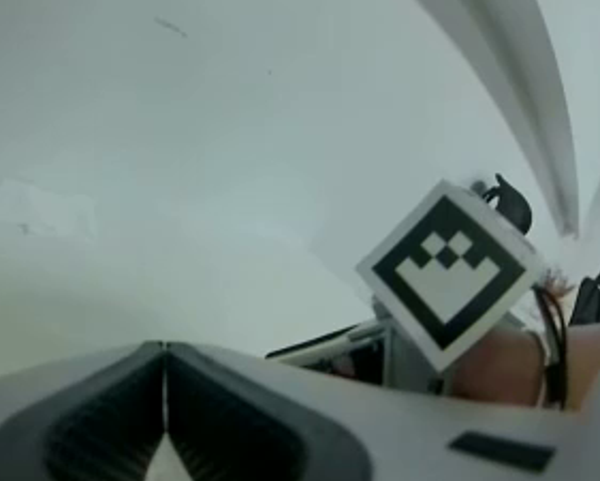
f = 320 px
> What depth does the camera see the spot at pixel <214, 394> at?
0.087 meters
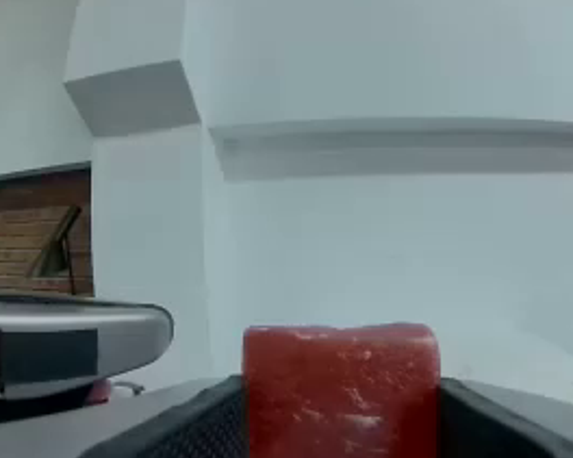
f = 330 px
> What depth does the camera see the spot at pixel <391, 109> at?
0.898 meters
